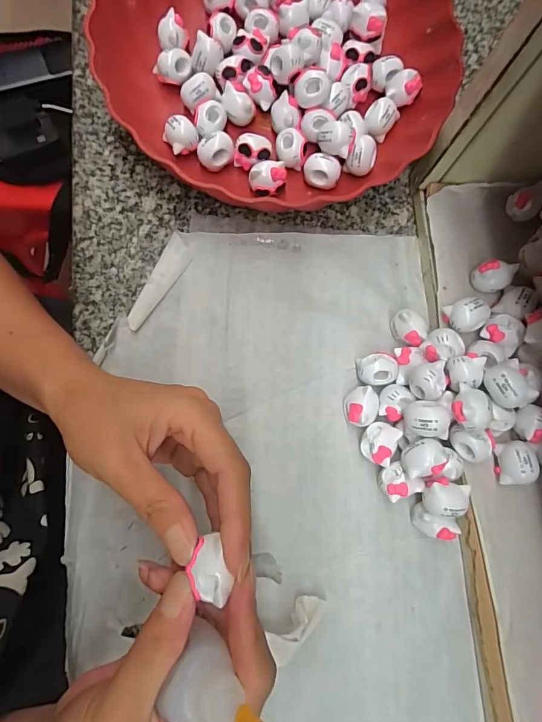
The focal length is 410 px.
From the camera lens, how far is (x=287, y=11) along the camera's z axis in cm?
31.0

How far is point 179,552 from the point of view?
0.546 feet

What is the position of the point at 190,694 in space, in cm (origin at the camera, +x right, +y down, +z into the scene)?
(-2.8, 11.7, 14.4)

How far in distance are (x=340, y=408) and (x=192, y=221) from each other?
0.548ft

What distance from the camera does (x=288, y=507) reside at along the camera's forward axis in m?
0.255

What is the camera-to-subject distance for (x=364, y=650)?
0.243 m

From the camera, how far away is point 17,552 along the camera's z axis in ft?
0.740

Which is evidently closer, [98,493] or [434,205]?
[98,493]

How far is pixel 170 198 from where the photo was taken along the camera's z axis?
0.294m

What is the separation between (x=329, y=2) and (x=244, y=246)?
0.686ft

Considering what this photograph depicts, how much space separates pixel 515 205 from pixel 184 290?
23.3 cm

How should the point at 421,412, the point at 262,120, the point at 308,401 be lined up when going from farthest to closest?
the point at 262,120, the point at 308,401, the point at 421,412

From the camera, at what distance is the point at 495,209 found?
11.45 inches

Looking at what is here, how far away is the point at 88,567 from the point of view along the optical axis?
24.2 centimetres

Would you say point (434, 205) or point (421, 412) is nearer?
point (421, 412)

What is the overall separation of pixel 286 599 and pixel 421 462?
0.379 feet

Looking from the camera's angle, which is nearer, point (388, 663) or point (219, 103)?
point (388, 663)

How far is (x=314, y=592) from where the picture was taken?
0.246 m

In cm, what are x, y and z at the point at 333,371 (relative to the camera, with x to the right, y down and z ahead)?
(4.2, 0.7, 27.5)

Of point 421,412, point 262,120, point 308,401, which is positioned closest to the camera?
point 421,412

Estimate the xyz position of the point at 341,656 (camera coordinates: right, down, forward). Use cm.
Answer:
(4.2, 17.5, 24.2)

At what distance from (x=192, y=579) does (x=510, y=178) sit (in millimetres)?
306

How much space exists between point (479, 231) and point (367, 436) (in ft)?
0.538
